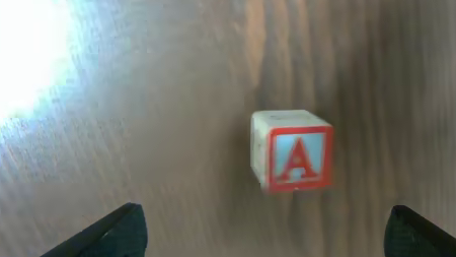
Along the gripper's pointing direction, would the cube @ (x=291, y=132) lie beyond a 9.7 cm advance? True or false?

False

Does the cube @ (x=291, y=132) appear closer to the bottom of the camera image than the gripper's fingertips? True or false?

False

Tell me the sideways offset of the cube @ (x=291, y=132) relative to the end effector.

1.3 cm to the right

